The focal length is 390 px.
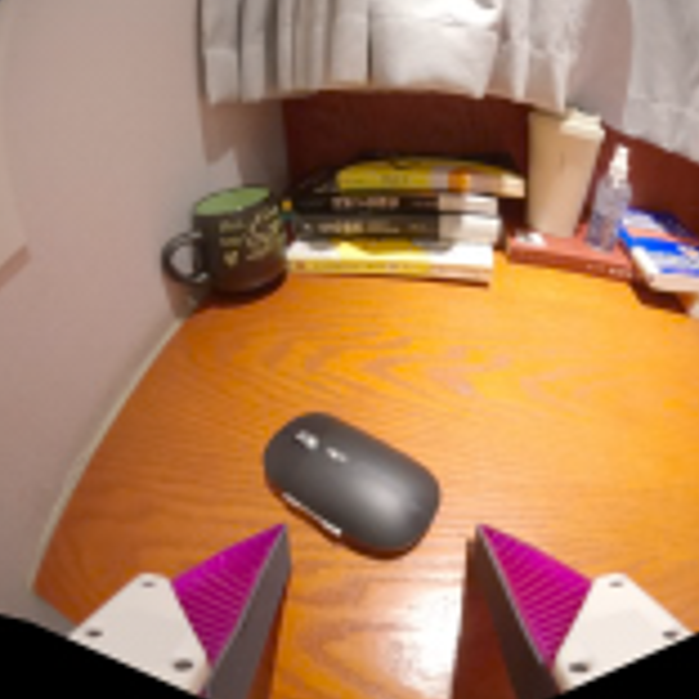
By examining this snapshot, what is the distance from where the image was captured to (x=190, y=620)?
7.9 centimetres

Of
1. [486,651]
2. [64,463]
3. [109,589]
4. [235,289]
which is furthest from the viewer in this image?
[235,289]

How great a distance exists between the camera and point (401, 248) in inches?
15.43

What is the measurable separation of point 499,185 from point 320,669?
0.44m

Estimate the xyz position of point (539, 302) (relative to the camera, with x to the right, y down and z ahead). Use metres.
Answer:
(0.185, -0.049, 0.350)

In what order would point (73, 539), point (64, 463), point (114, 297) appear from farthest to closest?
point (114, 297) → point (64, 463) → point (73, 539)

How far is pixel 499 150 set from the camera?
0.47 metres

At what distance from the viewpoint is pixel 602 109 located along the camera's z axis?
1.085ft

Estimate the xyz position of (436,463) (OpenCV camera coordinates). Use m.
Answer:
(0.053, 0.069, 0.227)

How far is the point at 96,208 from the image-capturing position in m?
0.24

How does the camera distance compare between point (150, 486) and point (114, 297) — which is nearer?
point (150, 486)

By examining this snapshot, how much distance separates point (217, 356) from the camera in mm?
323

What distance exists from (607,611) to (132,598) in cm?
13.3

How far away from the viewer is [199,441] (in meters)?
0.25

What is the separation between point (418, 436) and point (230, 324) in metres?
0.21

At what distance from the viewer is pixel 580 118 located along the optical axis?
1.013ft

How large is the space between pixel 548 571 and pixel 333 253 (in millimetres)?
355

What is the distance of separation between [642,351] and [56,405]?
488 millimetres

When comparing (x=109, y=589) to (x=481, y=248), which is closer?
(x=109, y=589)

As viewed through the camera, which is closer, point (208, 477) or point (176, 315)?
point (208, 477)

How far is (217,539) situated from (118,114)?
1.051ft

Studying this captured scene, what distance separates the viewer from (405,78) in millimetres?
261

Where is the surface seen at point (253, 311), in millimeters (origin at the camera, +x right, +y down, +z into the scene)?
(-93, -38, 370)
